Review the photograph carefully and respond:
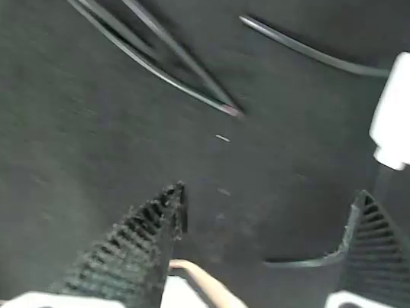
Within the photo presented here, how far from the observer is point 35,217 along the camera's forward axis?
0.251 m

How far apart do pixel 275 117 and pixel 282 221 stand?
0.076 metres

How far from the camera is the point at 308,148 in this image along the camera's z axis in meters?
0.208

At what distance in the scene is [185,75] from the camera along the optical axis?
7.61 inches

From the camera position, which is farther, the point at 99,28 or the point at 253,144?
the point at 253,144

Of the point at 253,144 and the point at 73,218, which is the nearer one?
the point at 253,144

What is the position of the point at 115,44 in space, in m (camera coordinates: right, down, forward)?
(-0.048, -0.059, 0.188)

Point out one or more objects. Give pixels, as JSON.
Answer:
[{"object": "plug cords", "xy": [149, 51]}]

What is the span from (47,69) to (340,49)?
161mm

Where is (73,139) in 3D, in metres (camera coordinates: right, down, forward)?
(-0.082, -0.009, 0.218)

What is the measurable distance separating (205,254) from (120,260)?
170 millimetres

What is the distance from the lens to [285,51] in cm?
18.3

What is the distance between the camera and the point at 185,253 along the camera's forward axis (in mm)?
256

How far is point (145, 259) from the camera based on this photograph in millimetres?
94

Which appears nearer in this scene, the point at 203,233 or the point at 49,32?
the point at 49,32

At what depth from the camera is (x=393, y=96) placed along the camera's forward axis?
185 millimetres

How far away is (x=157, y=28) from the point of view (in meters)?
0.182

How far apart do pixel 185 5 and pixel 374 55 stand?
102mm
